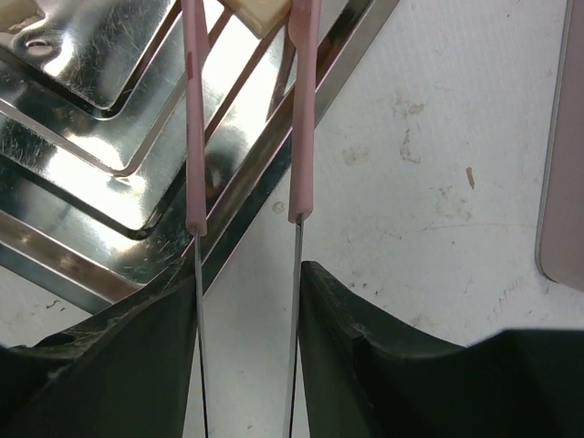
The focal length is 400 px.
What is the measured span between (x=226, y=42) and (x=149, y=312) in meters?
0.150

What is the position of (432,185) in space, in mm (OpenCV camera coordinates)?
(77, -18, 228)

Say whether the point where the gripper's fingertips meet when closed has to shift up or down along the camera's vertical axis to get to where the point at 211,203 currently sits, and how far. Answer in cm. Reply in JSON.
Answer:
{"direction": "up", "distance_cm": 2.6}

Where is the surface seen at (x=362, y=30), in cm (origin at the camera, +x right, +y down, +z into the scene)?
(3.4, -9.1, 19.4)

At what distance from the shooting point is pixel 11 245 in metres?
0.183

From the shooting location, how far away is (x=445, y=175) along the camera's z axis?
22.8 cm

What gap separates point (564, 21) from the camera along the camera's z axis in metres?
0.225

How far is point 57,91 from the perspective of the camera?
180mm

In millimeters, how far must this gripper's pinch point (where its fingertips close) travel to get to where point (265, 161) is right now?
72

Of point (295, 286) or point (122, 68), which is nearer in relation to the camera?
point (122, 68)

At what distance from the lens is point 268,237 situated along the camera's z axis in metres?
0.215

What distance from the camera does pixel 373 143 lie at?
0.217 metres

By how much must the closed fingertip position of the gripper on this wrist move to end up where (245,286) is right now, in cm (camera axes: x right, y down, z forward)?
(-0.8, 2.0, 6.9)

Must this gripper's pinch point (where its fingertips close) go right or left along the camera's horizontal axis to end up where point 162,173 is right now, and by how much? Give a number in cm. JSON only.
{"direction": "left", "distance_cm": 4.9}

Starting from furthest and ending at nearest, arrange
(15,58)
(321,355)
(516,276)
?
(516,276)
(15,58)
(321,355)

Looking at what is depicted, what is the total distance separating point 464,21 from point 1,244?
0.262 m

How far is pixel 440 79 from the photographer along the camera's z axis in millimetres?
217

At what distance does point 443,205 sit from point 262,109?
0.377 feet

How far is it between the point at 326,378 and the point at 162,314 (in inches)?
1.52

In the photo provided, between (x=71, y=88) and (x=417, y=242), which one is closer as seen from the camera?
(x=71, y=88)

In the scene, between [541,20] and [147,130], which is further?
[541,20]

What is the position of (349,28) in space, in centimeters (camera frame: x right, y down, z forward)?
(2.8, -9.3, 19.6)

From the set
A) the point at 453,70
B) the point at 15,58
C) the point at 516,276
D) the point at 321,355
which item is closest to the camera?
the point at 321,355

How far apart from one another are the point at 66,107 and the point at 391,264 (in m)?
0.191

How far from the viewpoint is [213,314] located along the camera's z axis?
0.711 feet

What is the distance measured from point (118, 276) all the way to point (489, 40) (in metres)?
0.233

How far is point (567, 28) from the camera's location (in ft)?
0.734
